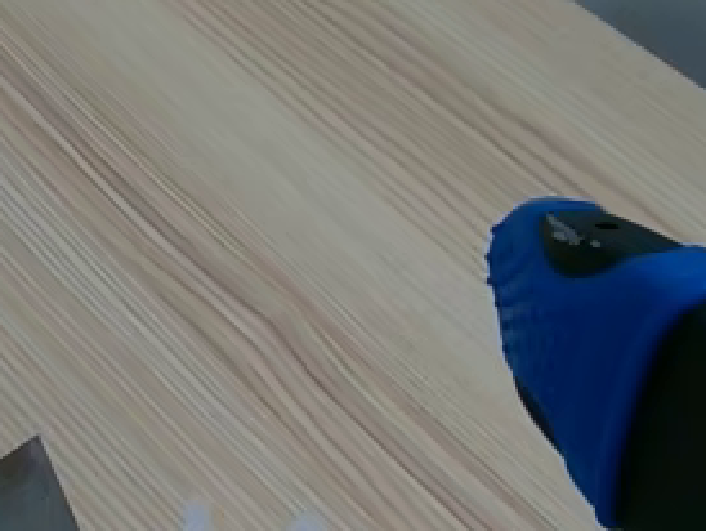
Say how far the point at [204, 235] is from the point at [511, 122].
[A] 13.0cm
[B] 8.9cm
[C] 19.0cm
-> A
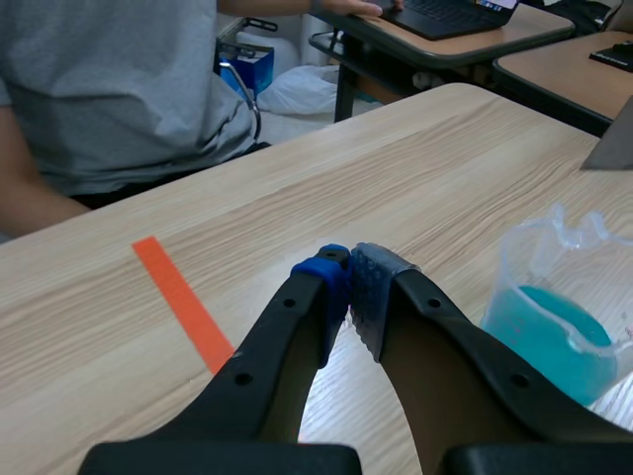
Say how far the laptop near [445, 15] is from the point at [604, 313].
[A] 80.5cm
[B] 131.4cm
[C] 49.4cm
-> A
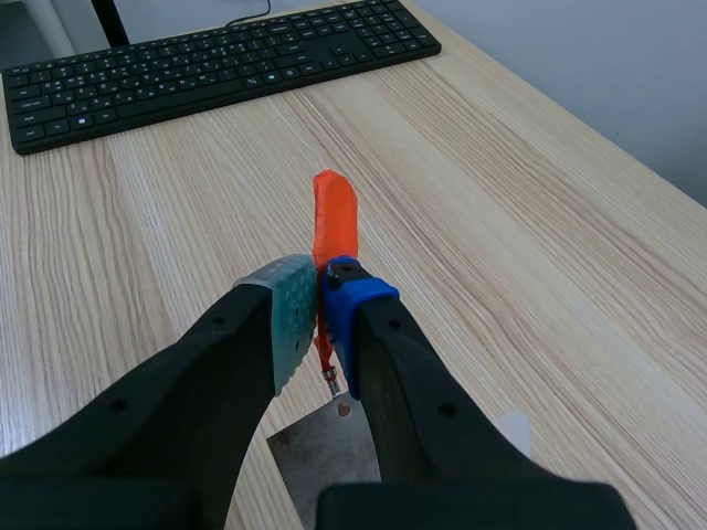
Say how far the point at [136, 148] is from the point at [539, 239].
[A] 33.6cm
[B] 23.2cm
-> A
